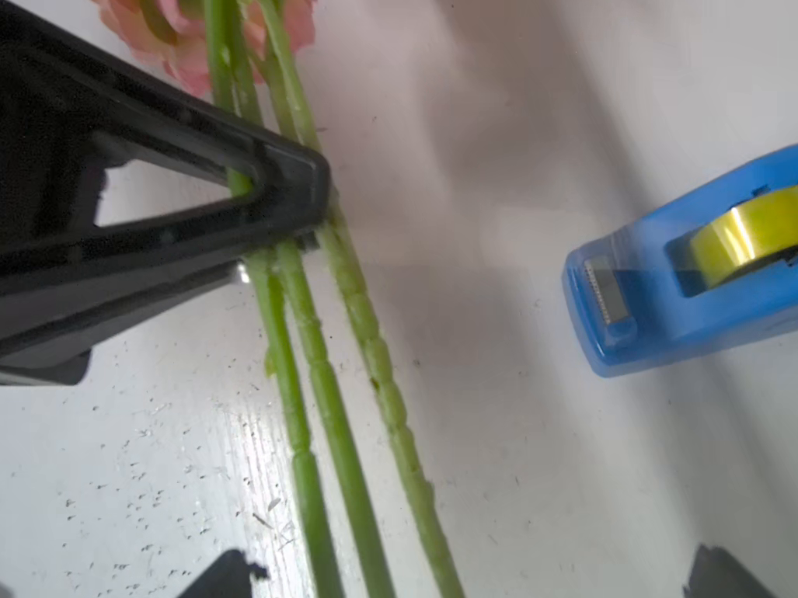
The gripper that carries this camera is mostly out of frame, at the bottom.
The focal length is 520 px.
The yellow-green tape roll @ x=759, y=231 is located 5.7in from the end effector's fingertips.
